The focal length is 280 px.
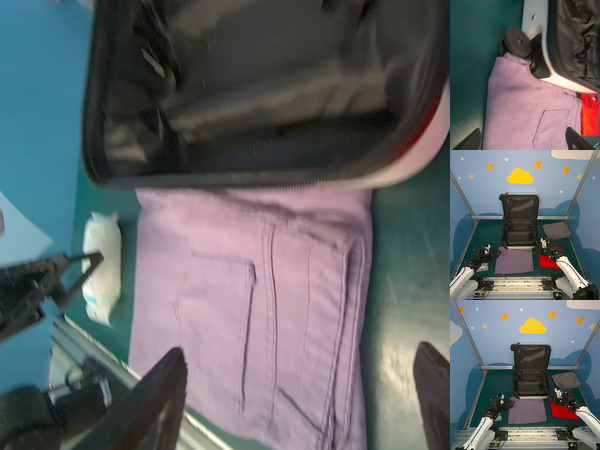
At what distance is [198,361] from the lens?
33.2cm

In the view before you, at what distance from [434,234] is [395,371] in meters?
0.100

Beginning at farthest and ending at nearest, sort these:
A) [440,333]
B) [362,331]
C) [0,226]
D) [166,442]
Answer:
[0,226] → [362,331] → [440,333] → [166,442]

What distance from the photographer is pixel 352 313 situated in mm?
202

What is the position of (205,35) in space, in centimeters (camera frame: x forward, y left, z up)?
(35.0, 2.1, 22.0)

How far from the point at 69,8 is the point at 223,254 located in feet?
2.424

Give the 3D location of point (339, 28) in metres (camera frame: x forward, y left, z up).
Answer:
(0.217, -0.098, 0.159)

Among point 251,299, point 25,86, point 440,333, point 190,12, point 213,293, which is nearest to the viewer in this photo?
point 440,333

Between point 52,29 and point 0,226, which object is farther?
point 52,29

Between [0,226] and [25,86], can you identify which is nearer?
[0,226]

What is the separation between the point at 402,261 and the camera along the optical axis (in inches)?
7.32

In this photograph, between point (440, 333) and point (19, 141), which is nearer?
point (440, 333)

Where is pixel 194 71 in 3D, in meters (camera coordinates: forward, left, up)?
(0.367, 0.035, 0.184)

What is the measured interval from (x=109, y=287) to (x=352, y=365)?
424 mm

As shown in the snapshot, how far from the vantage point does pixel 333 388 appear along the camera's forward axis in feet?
0.694

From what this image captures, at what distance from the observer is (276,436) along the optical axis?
247 millimetres

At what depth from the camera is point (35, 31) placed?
69.7cm

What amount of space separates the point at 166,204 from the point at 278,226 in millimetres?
178

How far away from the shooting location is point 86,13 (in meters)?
0.739

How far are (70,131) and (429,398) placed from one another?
32.79 inches

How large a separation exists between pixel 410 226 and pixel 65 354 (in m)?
0.742

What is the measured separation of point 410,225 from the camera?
18.1cm

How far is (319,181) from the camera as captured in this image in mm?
134
